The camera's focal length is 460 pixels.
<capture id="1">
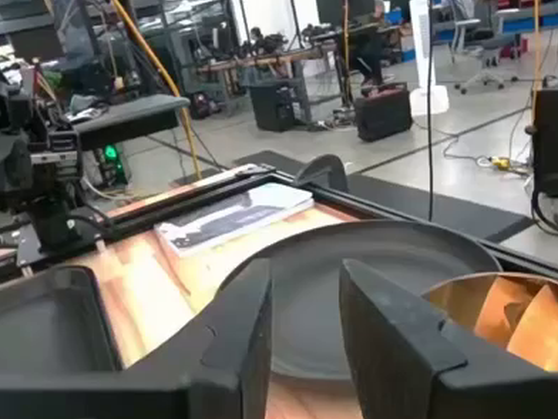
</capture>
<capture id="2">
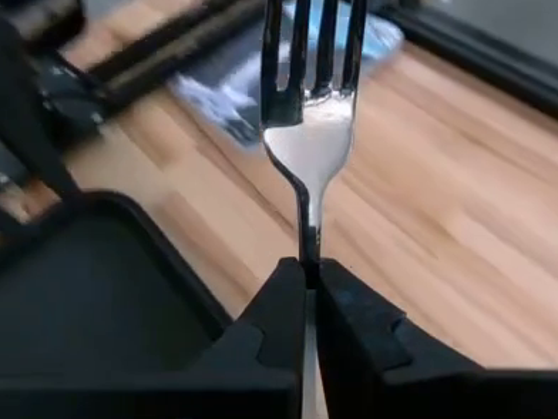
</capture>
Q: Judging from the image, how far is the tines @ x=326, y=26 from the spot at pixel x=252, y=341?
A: approx 3.2 inches
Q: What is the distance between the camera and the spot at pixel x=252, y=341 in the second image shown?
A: Somewhere near 2.6 inches.
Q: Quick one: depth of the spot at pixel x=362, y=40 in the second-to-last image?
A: The camera is 195.0 inches from the spot at pixel x=362, y=40 in the second-to-last image.
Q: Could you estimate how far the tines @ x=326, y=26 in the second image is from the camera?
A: About 4.4 inches from the camera.
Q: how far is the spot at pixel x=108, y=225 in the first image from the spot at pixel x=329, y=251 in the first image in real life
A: Just about 15.4 inches.
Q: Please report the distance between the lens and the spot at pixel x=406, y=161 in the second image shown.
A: Its depth is about 16.5 inches.
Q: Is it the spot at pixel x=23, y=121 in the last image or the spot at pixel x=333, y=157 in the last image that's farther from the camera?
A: The spot at pixel x=23, y=121 in the last image is the more distant one.
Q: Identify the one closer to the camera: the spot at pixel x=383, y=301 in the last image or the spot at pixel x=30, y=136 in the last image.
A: Should be the spot at pixel x=383, y=301 in the last image.
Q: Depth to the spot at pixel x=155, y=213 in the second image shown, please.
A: 16.8 inches.
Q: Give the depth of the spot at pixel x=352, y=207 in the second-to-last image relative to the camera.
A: It's roughly 25.1 inches from the lens.
